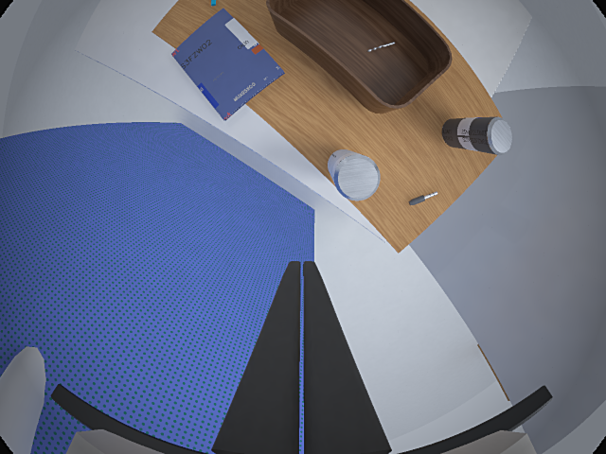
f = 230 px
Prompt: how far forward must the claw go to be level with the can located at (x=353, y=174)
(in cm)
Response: 15.4 cm.

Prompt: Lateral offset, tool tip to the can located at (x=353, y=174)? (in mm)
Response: Roughly 56 mm right for the can located at (x=353, y=174).

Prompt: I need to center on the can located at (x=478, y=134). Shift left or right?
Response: Hmm, right.

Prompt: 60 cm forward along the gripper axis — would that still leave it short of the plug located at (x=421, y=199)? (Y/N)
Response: N

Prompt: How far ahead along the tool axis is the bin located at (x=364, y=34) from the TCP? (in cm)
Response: Close to 28.1 cm.

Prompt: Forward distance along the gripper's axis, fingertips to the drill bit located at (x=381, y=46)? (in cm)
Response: Approx. 27.6 cm.

